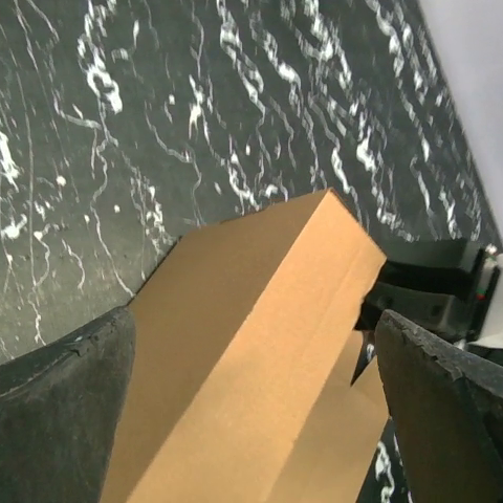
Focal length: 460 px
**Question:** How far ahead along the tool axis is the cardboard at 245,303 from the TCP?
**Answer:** ~0.049 m.

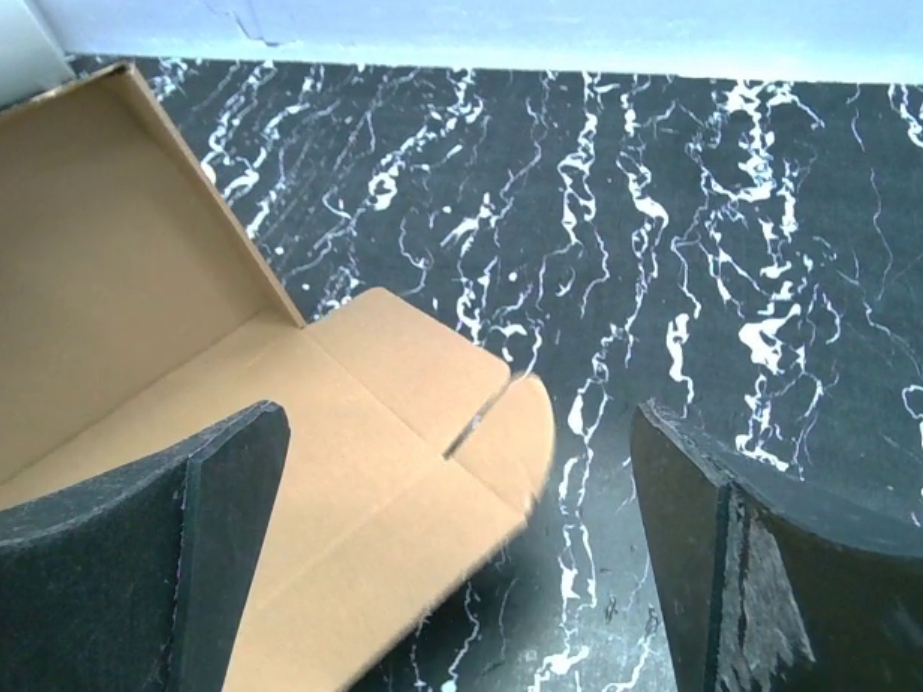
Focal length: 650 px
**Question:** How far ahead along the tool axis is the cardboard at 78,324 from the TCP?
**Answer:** ~0.177 m.

